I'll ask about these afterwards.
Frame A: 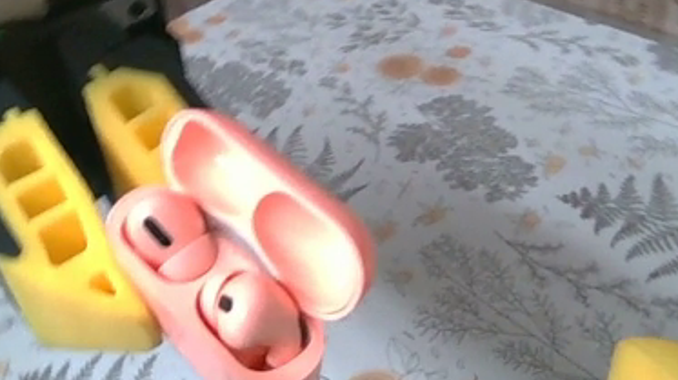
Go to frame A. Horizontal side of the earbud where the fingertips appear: right
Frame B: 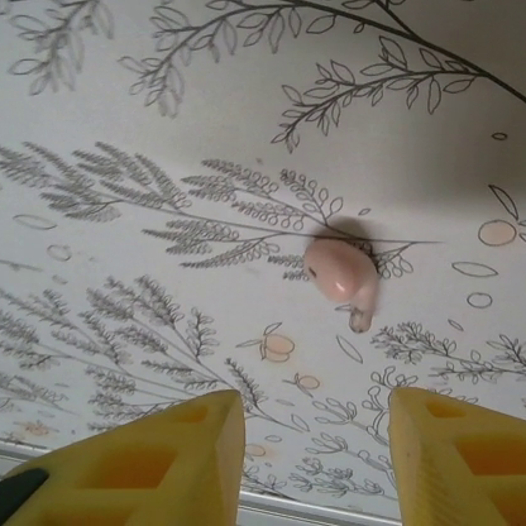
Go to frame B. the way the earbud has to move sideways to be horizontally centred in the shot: left.
